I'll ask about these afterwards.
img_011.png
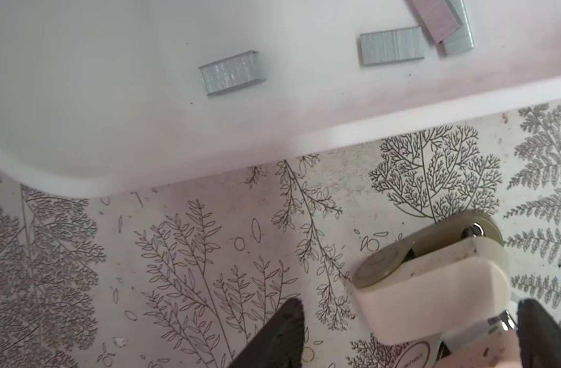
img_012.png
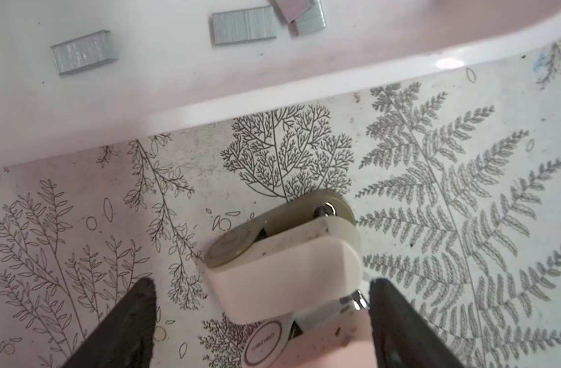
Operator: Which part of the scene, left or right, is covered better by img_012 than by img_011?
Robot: right
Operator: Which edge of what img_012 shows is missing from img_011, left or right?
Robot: right
